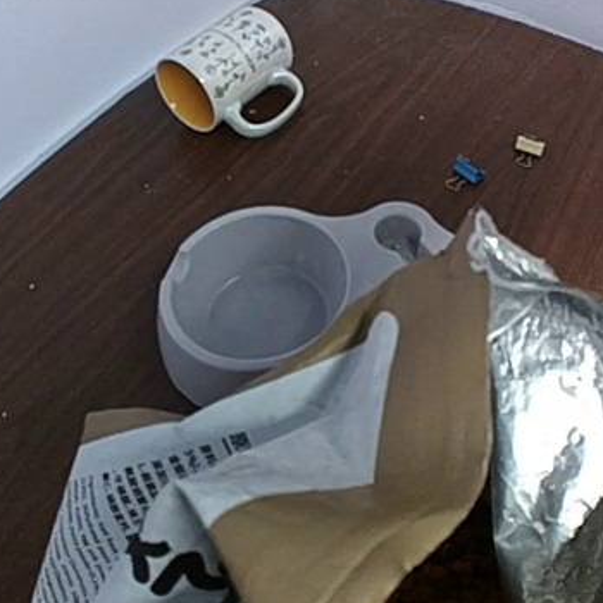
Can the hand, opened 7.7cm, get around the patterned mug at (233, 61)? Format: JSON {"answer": false}
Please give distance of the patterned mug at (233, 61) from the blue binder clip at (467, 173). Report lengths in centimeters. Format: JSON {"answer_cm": 24.0}
